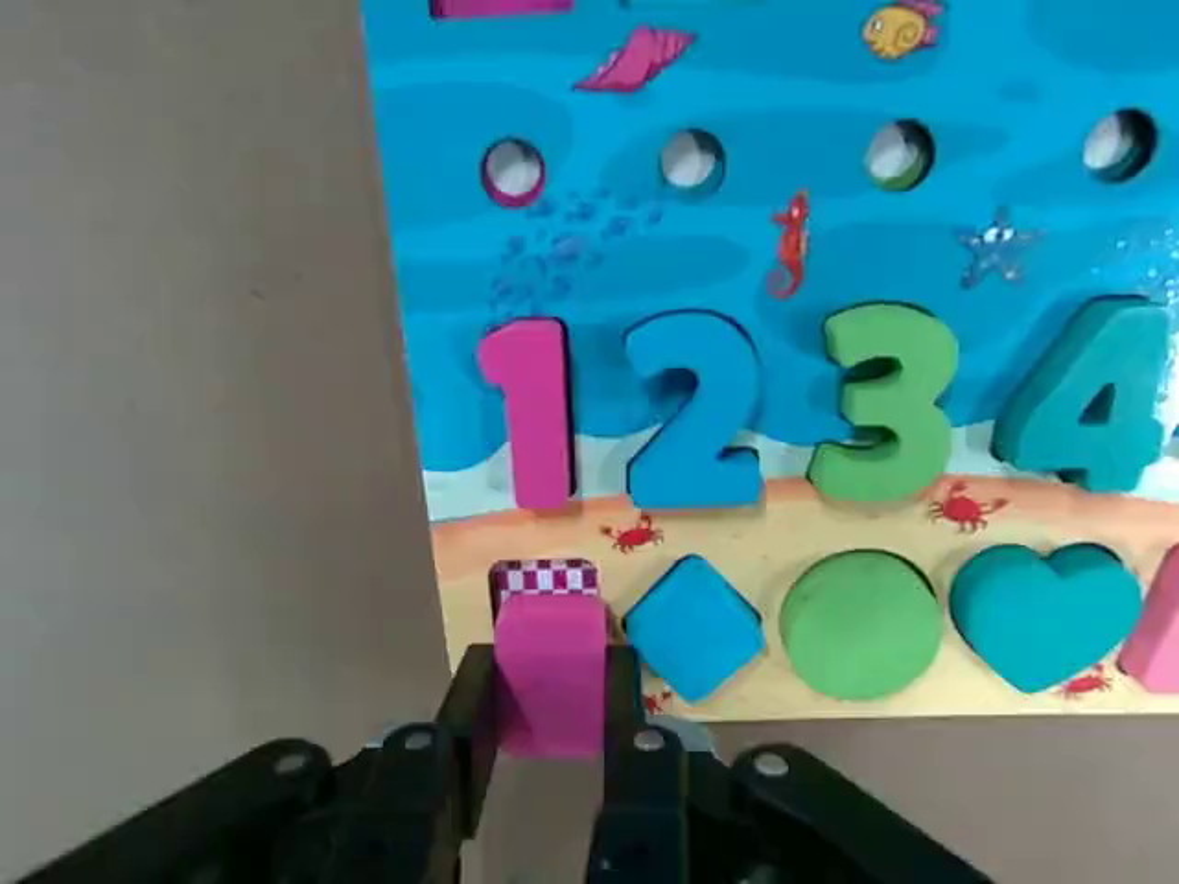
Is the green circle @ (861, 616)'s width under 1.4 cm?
Nope.
